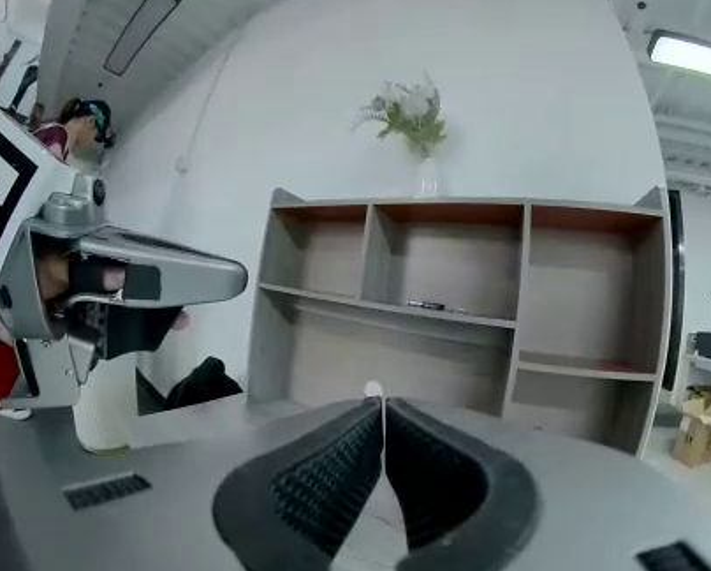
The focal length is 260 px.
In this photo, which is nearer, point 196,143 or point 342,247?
point 342,247

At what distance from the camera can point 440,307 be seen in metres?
0.584

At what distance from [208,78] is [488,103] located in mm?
1923

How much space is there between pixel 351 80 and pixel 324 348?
0.924 meters

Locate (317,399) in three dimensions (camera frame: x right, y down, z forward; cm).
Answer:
(-11.4, 33.5, 76.3)

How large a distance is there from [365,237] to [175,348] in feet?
3.921

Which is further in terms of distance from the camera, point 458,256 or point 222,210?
point 222,210

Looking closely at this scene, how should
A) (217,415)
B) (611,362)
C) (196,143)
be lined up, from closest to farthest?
(611,362)
(217,415)
(196,143)

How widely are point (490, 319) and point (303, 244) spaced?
59.0cm

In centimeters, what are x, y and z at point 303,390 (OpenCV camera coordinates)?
(-16.0, 31.9, 79.0)

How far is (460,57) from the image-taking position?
2.003 ft

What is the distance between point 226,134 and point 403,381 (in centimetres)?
136.6

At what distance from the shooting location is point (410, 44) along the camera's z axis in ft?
2.298

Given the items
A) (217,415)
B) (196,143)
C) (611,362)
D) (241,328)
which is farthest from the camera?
(196,143)

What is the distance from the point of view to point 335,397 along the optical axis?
2.407ft

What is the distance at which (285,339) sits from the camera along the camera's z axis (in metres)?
0.820

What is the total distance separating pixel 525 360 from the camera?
0.416m

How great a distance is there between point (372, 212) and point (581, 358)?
0.547m

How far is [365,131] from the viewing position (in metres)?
0.758

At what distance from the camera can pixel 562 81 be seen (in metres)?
0.467

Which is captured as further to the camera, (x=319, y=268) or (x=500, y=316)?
(x=319, y=268)

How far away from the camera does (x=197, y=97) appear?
1469 mm

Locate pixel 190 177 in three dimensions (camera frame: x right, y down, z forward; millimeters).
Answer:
(-923, -578, 1292)
